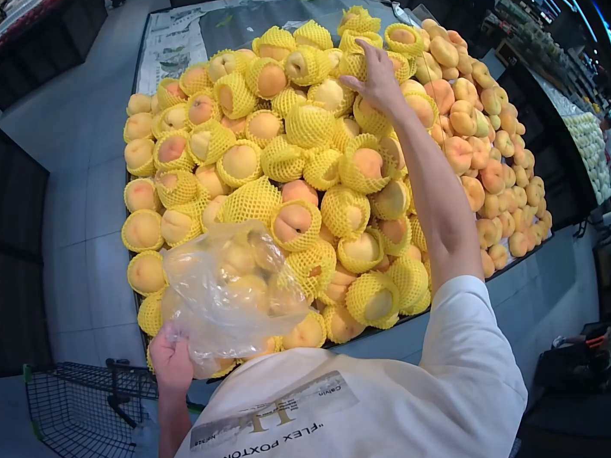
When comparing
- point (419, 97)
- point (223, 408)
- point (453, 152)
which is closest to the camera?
point (223, 408)

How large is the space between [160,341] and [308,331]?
267mm

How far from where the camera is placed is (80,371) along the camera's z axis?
658 mm

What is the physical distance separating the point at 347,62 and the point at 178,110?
1.189 feet

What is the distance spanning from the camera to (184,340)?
0.32 meters

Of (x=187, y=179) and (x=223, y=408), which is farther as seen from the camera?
(x=187, y=179)

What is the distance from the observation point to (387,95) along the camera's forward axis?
1.248ft

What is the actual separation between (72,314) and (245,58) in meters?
1.66

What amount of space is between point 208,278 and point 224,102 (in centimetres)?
38.9

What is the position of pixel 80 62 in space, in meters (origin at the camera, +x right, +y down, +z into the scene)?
(-2.078, -1.728, 1.477)

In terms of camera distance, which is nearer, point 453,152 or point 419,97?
point 419,97

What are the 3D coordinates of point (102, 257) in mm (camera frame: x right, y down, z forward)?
(-1199, 154, 1233)

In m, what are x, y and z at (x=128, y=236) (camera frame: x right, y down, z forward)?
(-0.353, 0.011, 0.449)

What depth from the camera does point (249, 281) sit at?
1.473 feet

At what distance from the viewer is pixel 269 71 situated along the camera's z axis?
431mm

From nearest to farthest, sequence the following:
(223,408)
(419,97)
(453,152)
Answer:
(223,408) → (419,97) → (453,152)

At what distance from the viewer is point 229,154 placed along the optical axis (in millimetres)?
479

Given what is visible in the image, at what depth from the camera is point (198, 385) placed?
0.55 m

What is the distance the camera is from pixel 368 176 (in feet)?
1.34

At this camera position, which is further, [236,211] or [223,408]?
[236,211]

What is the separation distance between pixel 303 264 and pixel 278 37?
1.614ft

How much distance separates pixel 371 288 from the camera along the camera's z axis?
44.1 centimetres

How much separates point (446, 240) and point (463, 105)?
1.394 feet
